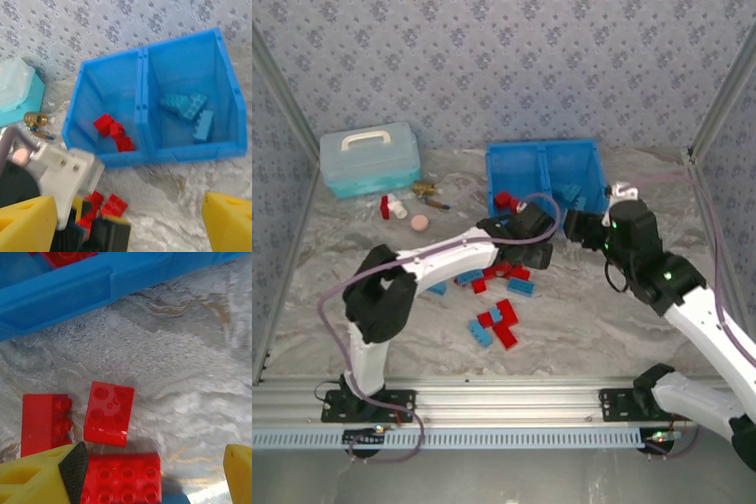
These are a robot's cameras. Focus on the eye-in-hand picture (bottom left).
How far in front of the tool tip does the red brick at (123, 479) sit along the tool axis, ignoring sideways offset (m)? 0.032 m
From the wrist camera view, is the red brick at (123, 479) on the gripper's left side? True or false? true
